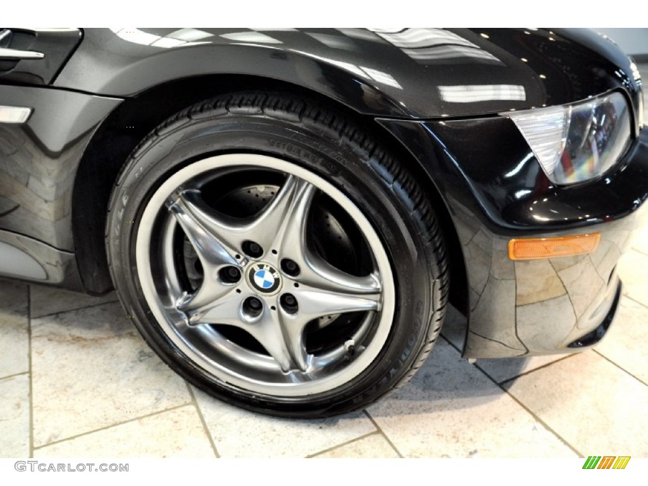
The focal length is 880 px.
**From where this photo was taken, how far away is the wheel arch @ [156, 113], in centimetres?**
That's 157.1 centimetres.

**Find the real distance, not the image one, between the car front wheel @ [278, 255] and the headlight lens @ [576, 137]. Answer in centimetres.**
About 54.2 centimetres.

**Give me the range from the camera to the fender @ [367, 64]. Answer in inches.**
That's 54.7 inches.

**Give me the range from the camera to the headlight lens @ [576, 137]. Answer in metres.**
Estimated at 1.432 metres.

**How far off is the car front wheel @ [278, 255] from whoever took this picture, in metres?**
That's 1.555 metres.

